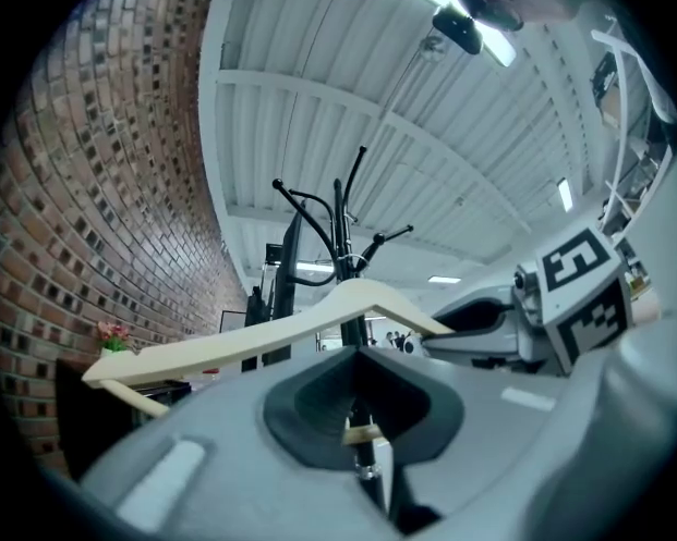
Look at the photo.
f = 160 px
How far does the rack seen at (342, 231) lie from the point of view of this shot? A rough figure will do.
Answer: ~0.39 meters
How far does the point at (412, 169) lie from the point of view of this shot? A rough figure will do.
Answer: ~1.50 meters
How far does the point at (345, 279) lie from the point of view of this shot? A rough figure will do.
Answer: ~0.32 meters
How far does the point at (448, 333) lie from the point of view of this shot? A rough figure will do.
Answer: ~0.14 meters
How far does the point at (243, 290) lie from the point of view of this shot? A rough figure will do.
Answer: ~2.82 meters
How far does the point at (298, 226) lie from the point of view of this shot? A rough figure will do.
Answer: ~0.47 meters
